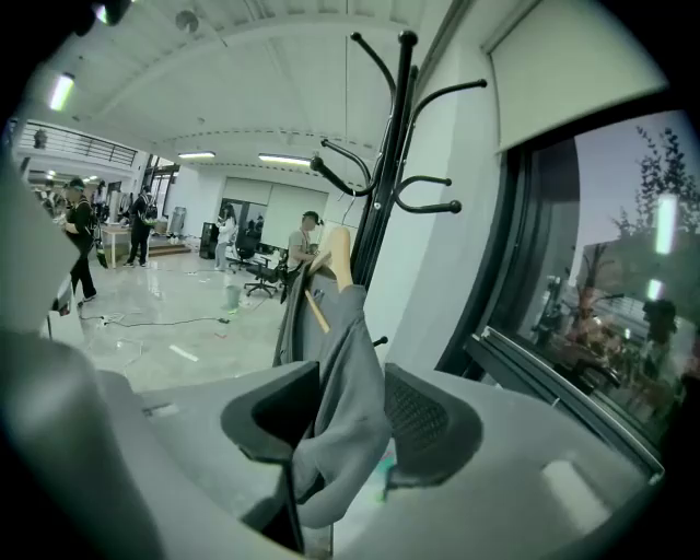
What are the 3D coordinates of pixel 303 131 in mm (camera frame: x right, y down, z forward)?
(-758, -2344, 2037)

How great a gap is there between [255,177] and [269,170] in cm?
45.3

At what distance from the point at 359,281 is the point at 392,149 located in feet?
0.823

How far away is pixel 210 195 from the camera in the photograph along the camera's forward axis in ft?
11.872

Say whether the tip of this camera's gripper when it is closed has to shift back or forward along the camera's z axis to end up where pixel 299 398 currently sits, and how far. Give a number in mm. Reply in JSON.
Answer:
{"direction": "back", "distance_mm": 34}

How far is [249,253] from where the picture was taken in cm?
403.0

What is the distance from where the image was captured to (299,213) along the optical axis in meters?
4.143

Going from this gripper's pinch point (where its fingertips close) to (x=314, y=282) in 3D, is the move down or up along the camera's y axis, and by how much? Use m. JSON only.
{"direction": "up", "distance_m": 0.047}

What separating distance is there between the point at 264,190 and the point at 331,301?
5.080 meters

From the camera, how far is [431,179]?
328mm

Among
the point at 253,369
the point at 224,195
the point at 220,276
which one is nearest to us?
the point at 253,369

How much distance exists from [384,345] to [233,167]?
5771 mm

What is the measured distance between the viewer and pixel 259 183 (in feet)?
12.795

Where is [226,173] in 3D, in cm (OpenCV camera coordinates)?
(-359.4, -308.2, 360.3)

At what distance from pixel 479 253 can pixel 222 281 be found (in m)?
3.783

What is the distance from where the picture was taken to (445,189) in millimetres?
430

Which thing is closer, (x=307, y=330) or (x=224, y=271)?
(x=307, y=330)

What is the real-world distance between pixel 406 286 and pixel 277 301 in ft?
8.883

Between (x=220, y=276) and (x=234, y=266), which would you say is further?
(x=234, y=266)

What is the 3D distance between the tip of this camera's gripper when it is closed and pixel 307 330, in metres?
0.256

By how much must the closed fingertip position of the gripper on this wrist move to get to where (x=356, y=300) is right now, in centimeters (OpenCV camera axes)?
(1.2, -3.0, 7.8)

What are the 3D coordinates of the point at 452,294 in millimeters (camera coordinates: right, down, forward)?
(333, 49, 497)

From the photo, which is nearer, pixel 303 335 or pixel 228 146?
pixel 303 335

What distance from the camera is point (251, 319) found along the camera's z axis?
1.993 meters

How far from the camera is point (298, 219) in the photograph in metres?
4.174

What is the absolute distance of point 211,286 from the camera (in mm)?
2469

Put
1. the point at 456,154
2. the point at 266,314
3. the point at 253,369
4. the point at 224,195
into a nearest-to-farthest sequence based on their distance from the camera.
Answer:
the point at 456,154
the point at 253,369
the point at 266,314
the point at 224,195
